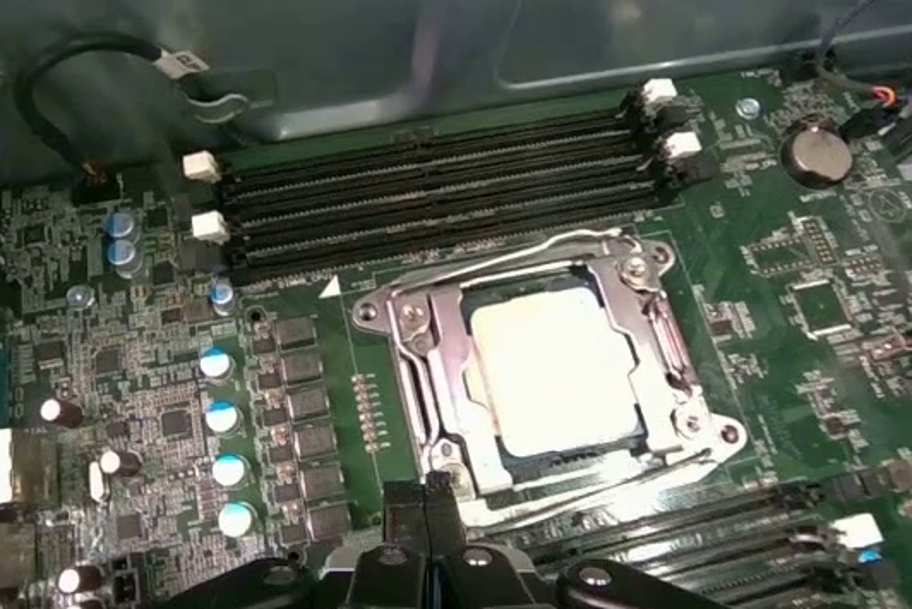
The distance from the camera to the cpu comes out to 19.0 centimeters.
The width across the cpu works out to 4.7 centimeters.
